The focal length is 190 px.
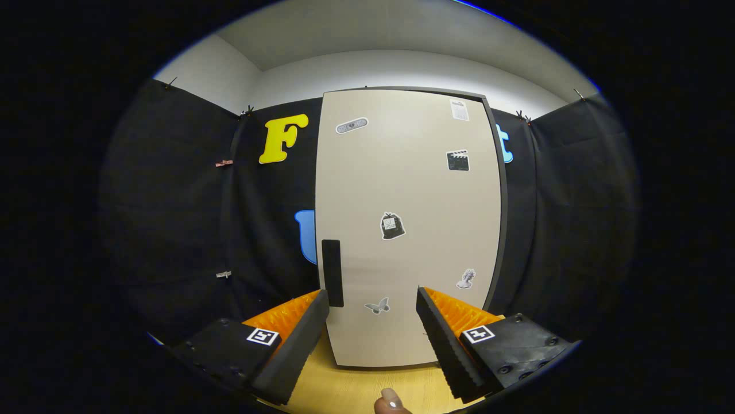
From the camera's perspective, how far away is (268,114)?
942 mm

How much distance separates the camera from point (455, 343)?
66mm

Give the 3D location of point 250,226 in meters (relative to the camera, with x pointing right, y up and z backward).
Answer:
(-0.722, -0.083, -0.942)

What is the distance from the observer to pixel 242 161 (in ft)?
3.10

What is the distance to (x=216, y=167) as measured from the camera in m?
0.88

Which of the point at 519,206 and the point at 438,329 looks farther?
the point at 519,206

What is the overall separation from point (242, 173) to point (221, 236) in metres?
0.48

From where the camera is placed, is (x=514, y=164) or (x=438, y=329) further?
(x=514, y=164)

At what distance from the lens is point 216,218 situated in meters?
0.90

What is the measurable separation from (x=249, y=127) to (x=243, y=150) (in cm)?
20.1

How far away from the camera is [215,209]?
0.89 meters

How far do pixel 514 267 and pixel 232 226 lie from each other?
1.69 meters

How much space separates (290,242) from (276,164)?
0.51 m

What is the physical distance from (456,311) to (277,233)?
1.04m

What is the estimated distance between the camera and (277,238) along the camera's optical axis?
94.7 centimetres

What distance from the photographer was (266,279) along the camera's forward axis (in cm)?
94.8

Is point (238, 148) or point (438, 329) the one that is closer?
point (438, 329)

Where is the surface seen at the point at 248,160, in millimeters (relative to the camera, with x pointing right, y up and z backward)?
(-781, 392, -953)

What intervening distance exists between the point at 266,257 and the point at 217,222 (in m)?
0.44

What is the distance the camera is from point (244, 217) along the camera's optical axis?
0.95 m

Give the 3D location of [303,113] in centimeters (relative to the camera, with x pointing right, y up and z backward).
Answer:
(-41.2, 69.0, -91.7)
